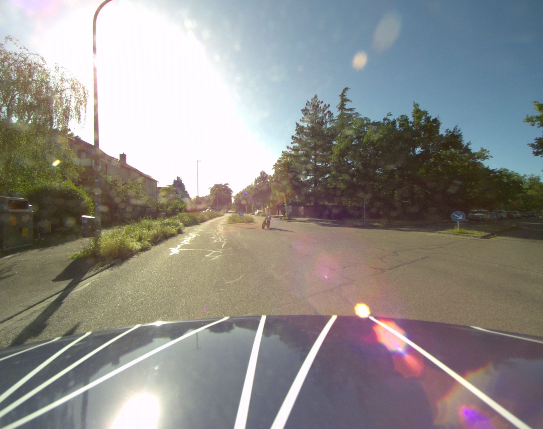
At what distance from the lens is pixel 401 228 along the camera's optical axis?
1951 cm

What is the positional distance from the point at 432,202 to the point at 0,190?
38.1 m

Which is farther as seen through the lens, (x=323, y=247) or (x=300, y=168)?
(x=300, y=168)

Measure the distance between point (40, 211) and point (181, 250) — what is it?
725cm

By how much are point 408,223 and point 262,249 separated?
21.3 meters

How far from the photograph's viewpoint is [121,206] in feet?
69.1

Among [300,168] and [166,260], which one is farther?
[300,168]

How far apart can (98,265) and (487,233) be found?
20420 millimetres

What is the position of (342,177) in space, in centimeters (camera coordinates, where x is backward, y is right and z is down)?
(-2458, 817, -431)

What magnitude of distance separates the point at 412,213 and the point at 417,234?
1508 cm

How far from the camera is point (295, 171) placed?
98.5 ft

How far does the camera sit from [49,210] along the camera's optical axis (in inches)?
375

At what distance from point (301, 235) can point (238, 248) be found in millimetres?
5292

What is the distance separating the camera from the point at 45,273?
4.96 m

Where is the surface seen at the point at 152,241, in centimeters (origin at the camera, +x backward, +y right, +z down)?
(-923, -537, 121)

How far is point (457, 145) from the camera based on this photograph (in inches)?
965

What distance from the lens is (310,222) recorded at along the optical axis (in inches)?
1024

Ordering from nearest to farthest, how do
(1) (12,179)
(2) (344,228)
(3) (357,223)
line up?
(1) (12,179), (2) (344,228), (3) (357,223)

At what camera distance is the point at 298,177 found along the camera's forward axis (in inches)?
1067

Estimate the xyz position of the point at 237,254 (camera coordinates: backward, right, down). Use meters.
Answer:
(-7.67, -1.27, 1.46)

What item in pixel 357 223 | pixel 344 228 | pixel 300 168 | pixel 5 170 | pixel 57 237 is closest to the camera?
pixel 5 170

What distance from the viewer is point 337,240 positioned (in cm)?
1121
